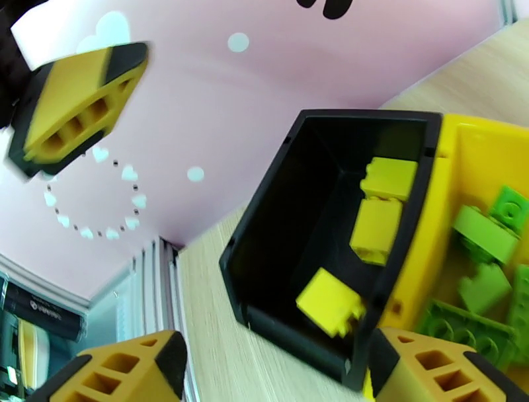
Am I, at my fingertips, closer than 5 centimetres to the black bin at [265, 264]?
no
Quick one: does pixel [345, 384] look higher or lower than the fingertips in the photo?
lower
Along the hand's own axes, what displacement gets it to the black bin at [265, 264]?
left 0.8 centimetres, then down 5.3 centimetres, then forward 11.4 centimetres
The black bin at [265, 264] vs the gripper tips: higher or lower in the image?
higher
